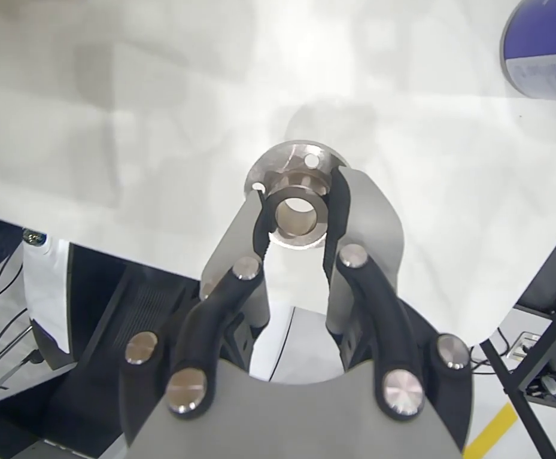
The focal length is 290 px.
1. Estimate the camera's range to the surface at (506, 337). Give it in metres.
0.931
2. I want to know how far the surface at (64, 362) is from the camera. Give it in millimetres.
725
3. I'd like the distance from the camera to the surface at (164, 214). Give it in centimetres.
23.7
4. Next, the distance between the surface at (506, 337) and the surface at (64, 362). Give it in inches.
51.4
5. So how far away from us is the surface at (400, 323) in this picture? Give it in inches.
2.8
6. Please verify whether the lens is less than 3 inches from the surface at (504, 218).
no
